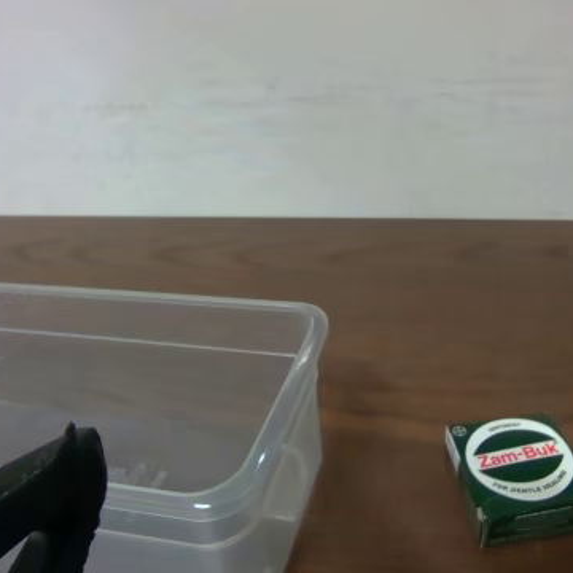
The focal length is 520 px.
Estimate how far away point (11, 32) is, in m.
0.580
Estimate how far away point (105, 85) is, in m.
0.592
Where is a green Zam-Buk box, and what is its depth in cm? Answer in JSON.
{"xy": [532, 494], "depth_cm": 25.6}
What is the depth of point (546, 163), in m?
0.553
